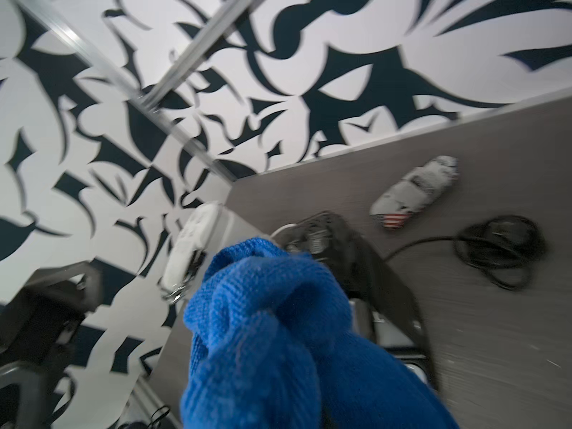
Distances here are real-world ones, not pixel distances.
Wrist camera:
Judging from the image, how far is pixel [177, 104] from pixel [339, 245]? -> I get 77.7 cm.
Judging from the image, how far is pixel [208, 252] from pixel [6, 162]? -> I get 57.8 cm.
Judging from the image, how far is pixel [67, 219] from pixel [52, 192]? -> I get 7.6 cm.
